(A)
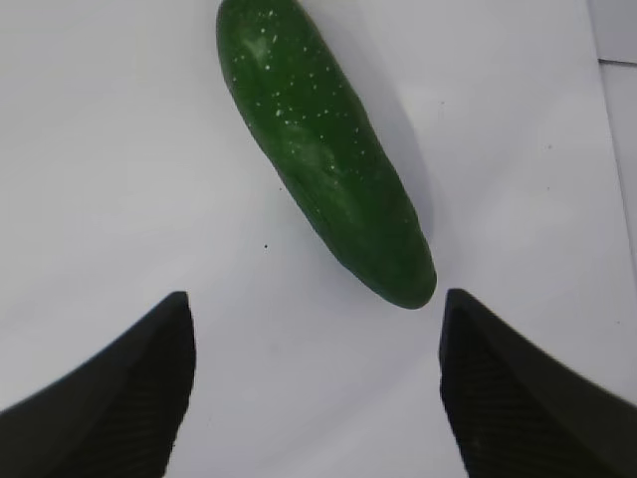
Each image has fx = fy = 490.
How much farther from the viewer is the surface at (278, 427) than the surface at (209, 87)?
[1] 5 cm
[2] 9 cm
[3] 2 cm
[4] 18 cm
[1]
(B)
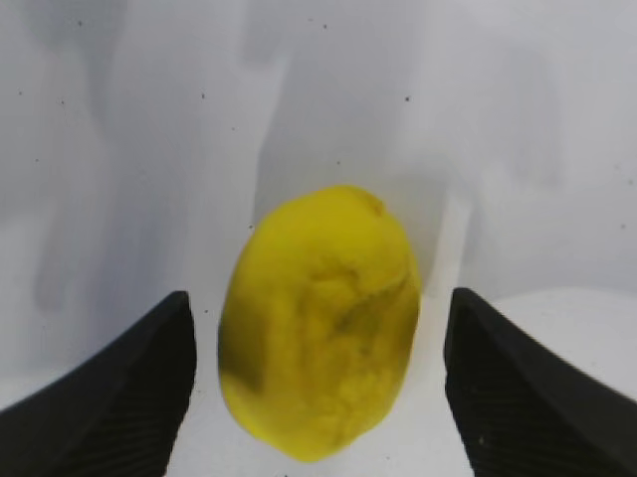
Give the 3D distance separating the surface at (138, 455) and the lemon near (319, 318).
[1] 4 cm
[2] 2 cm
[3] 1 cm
[1]
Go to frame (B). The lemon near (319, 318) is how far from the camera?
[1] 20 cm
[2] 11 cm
[2]
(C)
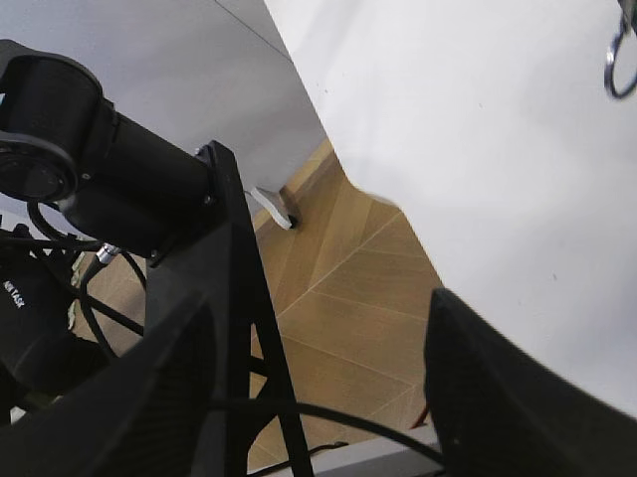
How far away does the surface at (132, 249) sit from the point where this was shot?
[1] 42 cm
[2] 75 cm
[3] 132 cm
[1]
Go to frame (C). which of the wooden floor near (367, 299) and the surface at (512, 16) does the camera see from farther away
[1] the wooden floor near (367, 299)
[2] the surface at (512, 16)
[1]
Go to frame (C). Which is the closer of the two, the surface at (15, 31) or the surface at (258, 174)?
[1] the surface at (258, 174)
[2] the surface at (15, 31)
[2]
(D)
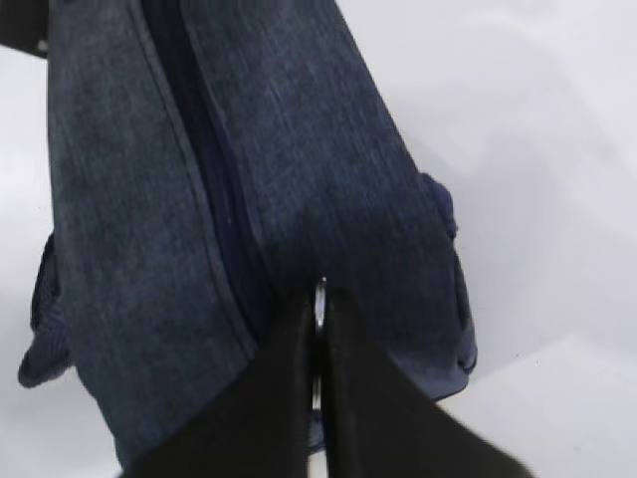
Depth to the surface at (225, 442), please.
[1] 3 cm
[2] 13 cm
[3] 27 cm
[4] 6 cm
[4]
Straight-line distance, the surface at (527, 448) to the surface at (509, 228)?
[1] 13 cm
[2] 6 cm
[1]
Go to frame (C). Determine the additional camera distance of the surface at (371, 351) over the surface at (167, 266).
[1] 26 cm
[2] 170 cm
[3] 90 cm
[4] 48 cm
[3]
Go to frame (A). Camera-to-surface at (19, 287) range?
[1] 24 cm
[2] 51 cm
[1]
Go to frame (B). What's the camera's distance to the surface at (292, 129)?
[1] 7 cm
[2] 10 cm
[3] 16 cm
[3]
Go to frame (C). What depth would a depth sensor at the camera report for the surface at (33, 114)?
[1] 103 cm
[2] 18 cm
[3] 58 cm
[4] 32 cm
[4]
